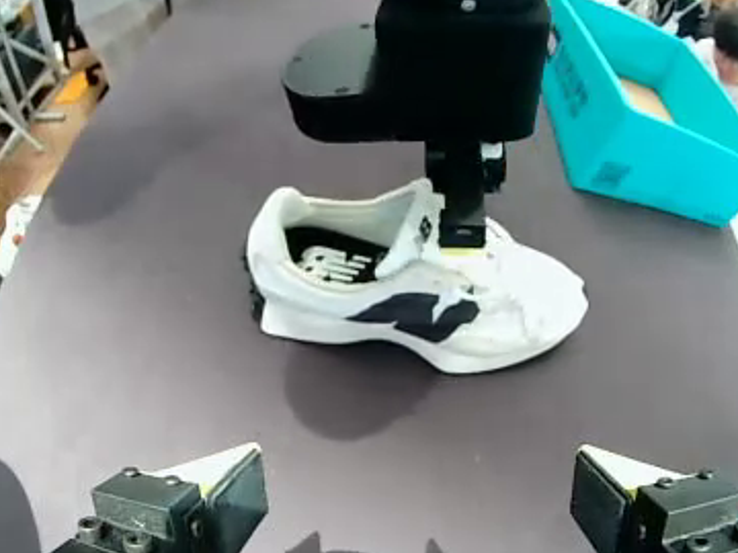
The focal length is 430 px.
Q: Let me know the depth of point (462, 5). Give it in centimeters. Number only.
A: 12.5
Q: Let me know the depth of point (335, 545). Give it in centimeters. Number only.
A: 27.6
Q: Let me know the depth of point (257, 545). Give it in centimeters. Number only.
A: 26.9
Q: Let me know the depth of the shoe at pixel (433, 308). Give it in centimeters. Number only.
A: 30.8
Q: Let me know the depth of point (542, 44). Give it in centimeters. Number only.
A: 13.4
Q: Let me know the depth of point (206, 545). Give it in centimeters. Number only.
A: 7.4
